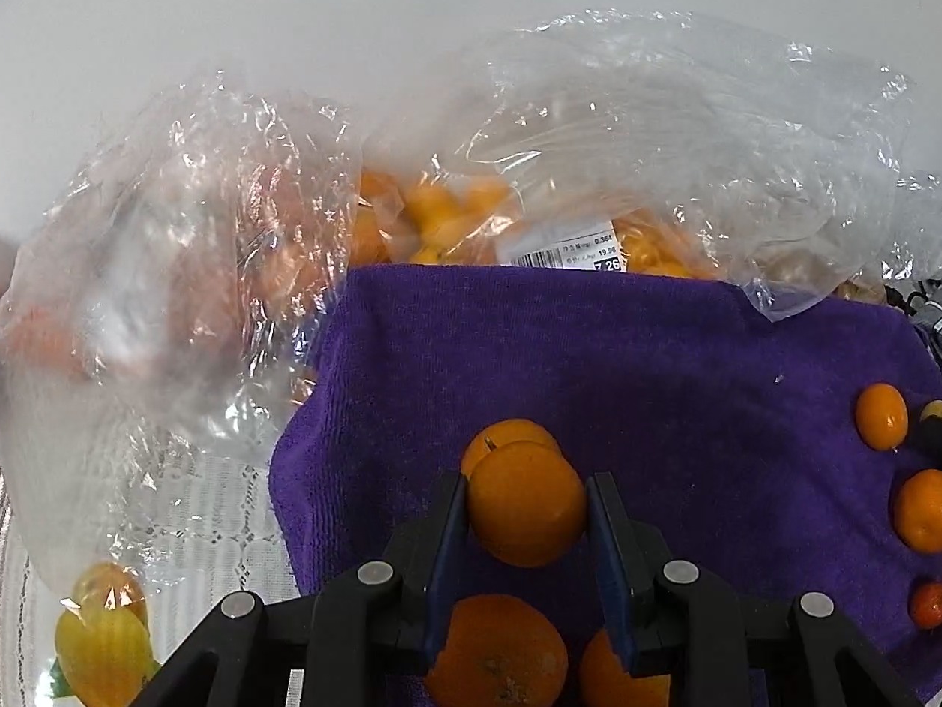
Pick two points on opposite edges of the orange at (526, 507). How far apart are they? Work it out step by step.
True size ≈ 3.2 cm
Edges: (526, 440), (526, 567)
Size in pixels = 567 - 440 = 127 px
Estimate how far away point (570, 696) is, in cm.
11.6
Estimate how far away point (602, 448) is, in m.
0.178
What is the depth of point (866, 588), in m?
0.145
